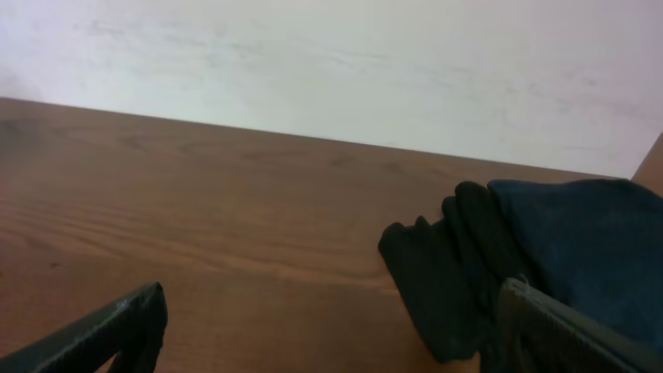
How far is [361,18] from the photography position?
0.51m

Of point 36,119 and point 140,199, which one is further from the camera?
point 36,119

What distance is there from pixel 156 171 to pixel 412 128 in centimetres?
41.6

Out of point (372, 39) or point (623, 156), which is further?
point (623, 156)

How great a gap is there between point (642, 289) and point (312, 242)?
29.0 centimetres

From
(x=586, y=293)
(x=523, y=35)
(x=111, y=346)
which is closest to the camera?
(x=111, y=346)

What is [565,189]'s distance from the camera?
40.8cm

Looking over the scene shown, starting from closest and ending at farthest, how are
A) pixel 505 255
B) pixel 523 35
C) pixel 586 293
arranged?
pixel 586 293, pixel 505 255, pixel 523 35

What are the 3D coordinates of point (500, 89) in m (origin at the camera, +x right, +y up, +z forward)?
(0.285, 0.158, 0.552)

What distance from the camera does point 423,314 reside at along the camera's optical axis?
29.1 cm

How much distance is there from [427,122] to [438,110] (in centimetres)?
2.8

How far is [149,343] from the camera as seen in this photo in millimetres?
87

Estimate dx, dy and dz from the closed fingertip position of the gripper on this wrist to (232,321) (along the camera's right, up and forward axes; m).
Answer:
(-0.079, -0.077, 0.180)

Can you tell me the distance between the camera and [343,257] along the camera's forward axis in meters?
0.36

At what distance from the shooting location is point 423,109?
1.891ft

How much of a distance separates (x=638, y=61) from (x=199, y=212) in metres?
0.69

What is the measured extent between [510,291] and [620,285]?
27.3 cm

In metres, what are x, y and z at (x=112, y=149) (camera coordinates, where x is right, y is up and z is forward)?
(-0.321, 0.052, 0.495)

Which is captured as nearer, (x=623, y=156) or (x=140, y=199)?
(x=140, y=199)

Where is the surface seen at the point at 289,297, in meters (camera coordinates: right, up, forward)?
(-0.035, -0.102, 0.304)

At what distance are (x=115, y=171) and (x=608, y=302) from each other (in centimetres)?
55.2

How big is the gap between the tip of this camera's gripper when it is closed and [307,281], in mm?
235

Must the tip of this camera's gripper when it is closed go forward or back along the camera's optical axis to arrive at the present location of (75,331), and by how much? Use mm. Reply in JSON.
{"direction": "back", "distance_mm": 29}

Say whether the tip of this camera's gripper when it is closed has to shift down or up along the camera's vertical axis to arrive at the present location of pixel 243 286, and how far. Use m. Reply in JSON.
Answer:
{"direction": "down", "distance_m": 0.058}

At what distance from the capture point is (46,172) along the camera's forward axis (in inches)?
16.72

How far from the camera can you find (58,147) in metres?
0.48

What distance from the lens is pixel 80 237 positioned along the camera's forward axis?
1.098 feet
